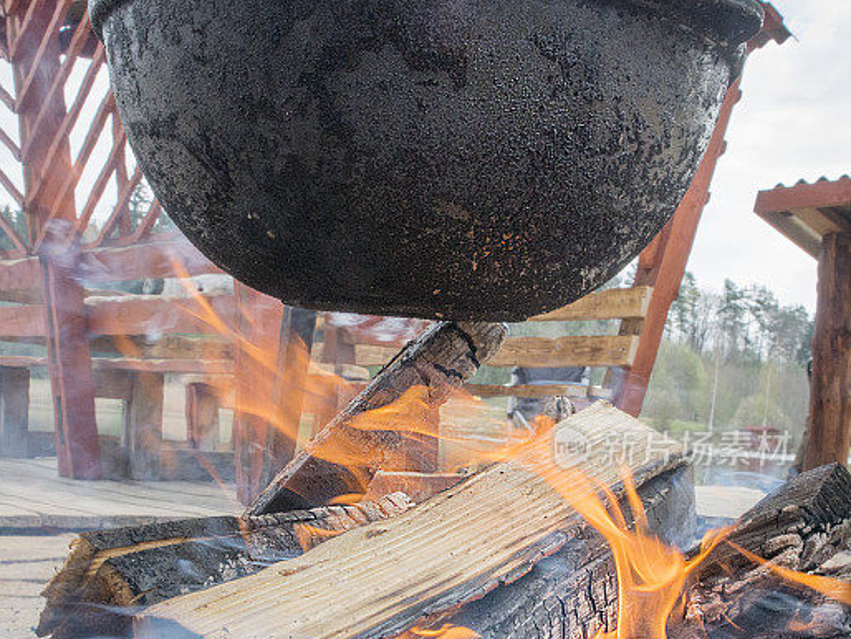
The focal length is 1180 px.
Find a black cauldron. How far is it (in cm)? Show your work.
Location: (418, 113)
Edge pixels: (115, 93), (711, 128)
Span in the image = sqrt((711 - 115)^2 + (128 - 93)^2) = 597 px
Real span: about 32.0 cm
Distance = focal length * real span / span in the image = 1180 * 32.0 / 597 = 63.2 cm
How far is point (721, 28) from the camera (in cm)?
65.6
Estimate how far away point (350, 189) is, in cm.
63.4
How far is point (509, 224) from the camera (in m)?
0.652
